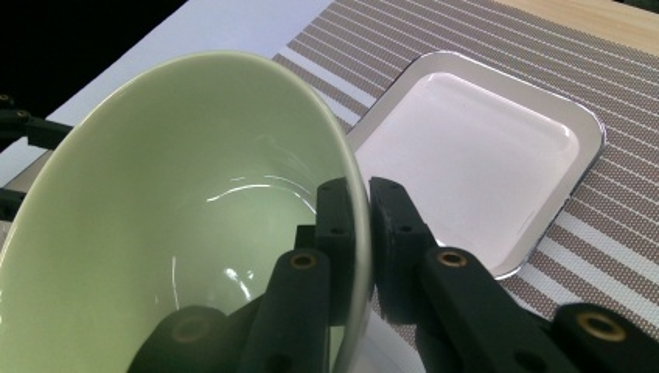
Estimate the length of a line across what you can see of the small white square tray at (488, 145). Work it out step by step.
Real span ~ 15.2 cm
Edge pixels: (388, 90), (560, 208)
Apparent span = sqrt((560 - 388)**2 + (208 - 90)**2) = 209 px
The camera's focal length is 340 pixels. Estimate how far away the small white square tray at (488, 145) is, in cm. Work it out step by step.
Depth = focal length * real span / apparent span = 340 * 15.2 / 209 = 24.7 cm
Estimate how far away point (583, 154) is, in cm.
23.4
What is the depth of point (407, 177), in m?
0.26
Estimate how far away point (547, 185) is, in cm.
23.5
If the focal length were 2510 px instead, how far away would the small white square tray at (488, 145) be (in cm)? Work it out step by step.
Depth = focal length * real span / apparent span = 2510 * 15.2 / 209 = 182.5 cm
